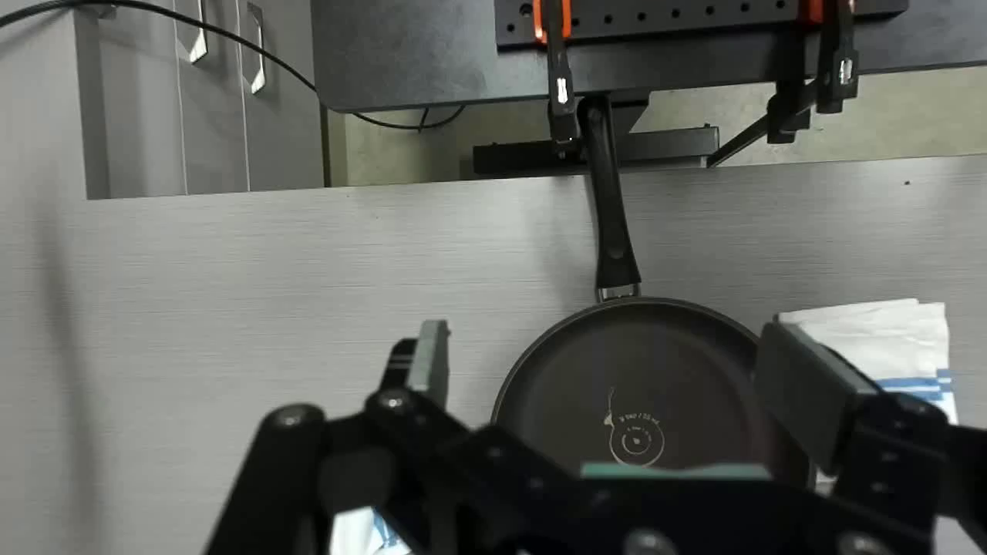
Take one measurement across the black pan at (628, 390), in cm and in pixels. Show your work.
Actual span ≈ 22.3 cm
Opposite edges: (492, 418), (681, 301)
Span in pixels = √((681 − 492)² + (418 − 301)²) = 222 px
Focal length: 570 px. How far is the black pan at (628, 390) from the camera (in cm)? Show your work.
Depth = focal length × actual span / span in pixels = 570 × 22.3 / 222 = 57.3 cm
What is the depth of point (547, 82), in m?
0.553
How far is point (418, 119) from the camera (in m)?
1.581
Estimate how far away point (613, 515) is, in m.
0.077
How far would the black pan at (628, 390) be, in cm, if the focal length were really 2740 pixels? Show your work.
Depth = focal length × actual span / span in pixels = 2740 × 22.3 / 222 = 275.2 cm
